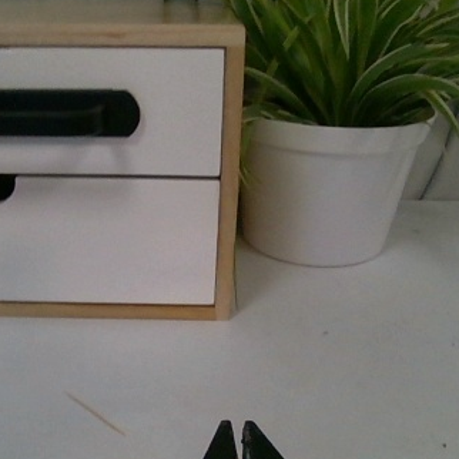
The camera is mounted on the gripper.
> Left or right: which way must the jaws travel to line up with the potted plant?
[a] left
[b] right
b
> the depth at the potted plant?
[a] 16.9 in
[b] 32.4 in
a
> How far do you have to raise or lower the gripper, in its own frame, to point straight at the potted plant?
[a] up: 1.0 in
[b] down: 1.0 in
a
